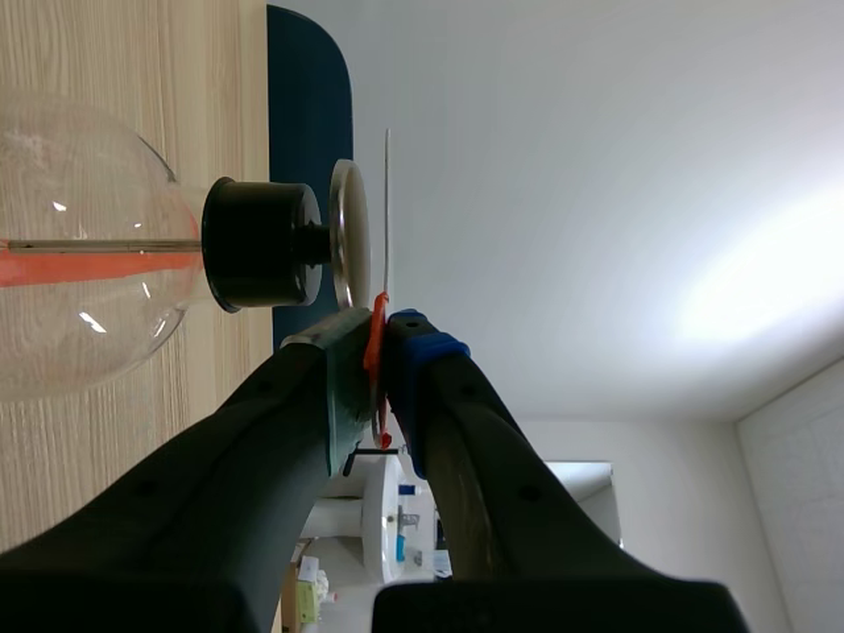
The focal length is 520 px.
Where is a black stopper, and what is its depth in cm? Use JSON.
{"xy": [265, 240], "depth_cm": 13.9}
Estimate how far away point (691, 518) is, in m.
2.399
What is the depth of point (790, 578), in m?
2.176
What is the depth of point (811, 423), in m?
2.085
